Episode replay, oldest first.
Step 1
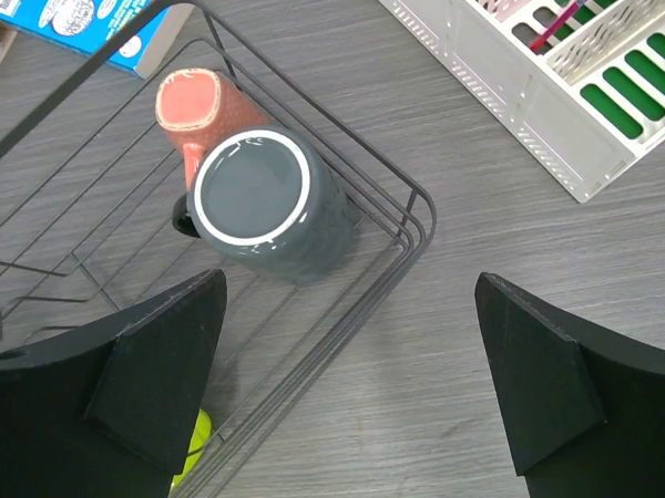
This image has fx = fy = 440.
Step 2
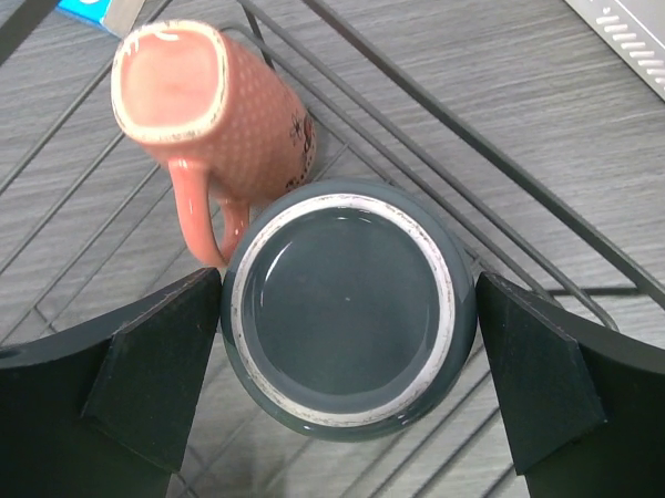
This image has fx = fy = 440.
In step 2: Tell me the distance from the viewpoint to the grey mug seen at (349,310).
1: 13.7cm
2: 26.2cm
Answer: 1
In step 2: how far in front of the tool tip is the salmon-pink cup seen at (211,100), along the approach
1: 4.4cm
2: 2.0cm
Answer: 1
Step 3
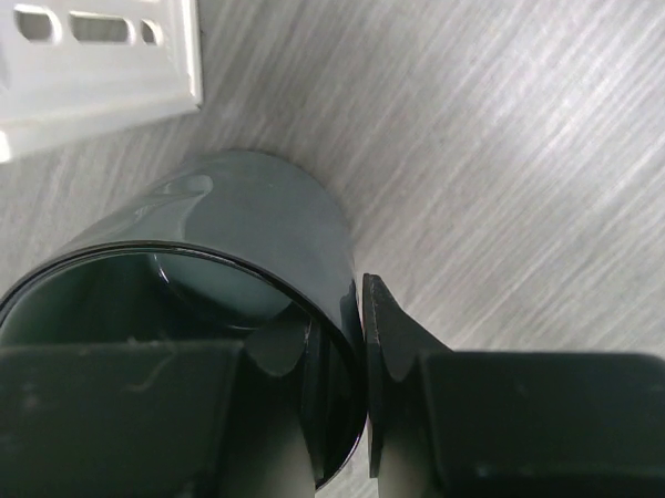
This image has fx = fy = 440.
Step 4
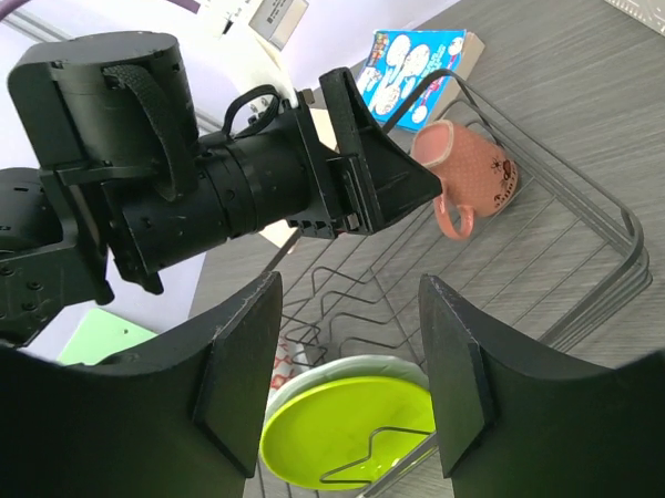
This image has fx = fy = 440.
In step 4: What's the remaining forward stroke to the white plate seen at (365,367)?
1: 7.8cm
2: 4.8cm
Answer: 2
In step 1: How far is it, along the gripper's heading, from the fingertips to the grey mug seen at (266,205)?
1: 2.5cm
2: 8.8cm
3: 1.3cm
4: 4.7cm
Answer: 2
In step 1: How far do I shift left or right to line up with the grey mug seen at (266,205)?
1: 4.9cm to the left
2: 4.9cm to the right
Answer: 1
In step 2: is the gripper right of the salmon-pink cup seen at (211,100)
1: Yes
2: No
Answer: 1
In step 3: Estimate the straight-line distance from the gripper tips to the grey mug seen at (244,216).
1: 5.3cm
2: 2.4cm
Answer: 1
